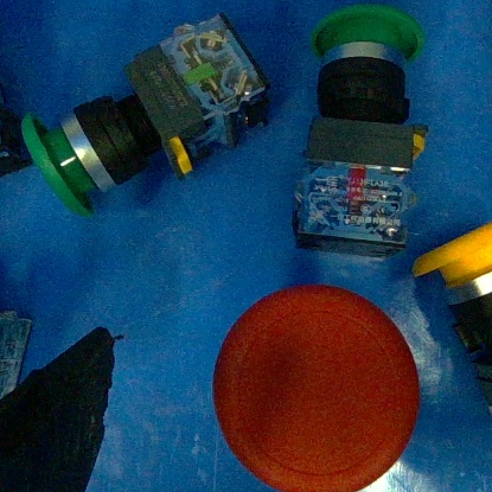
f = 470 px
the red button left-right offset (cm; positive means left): -0.2
